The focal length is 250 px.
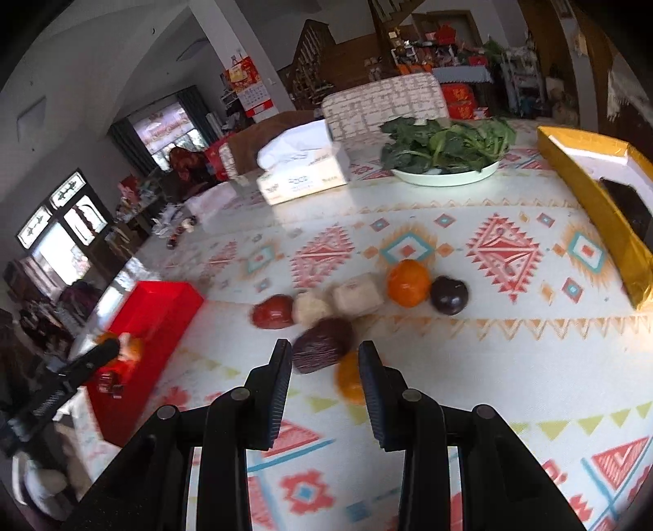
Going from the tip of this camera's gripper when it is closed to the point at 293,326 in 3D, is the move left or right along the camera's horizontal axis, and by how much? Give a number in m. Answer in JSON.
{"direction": "left", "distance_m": 0.026}

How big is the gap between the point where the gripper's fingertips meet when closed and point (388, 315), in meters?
0.071

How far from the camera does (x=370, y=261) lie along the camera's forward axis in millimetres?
228

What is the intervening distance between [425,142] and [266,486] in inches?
14.73

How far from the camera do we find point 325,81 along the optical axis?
2843 millimetres

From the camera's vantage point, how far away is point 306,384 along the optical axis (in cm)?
16.8

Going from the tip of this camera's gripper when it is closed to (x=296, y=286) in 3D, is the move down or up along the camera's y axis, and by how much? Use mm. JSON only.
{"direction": "up", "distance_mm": 32}

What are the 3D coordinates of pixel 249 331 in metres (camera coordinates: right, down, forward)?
(-0.070, 0.047, 0.229)

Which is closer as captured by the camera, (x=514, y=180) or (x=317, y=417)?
(x=317, y=417)

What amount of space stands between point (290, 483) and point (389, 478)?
0.062 m

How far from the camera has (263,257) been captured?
310 millimetres

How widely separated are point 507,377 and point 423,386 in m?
0.055

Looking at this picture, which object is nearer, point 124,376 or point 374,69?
point 124,376

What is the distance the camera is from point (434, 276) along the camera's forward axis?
7.34 inches

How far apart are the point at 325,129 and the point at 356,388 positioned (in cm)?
35.4

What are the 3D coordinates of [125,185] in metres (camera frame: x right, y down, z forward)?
(-3.345, -1.637, 3.047)

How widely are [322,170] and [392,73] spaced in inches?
99.96

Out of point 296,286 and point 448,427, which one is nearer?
point 448,427

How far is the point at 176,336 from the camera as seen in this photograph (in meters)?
0.260

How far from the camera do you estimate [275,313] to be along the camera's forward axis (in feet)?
0.635

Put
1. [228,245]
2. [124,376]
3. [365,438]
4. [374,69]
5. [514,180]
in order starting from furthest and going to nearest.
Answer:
[374,69]
[228,245]
[124,376]
[514,180]
[365,438]

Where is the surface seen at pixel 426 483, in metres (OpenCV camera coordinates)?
(0.024, 0.047, 0.040)

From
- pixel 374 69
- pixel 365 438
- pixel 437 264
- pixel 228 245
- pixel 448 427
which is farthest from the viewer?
pixel 374 69

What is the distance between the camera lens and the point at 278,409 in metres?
0.080

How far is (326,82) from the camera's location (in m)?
2.840

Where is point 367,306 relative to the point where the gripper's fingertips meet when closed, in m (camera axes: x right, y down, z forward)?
(0.030, -0.019, 0.043)

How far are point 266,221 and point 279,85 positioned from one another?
8.776 feet
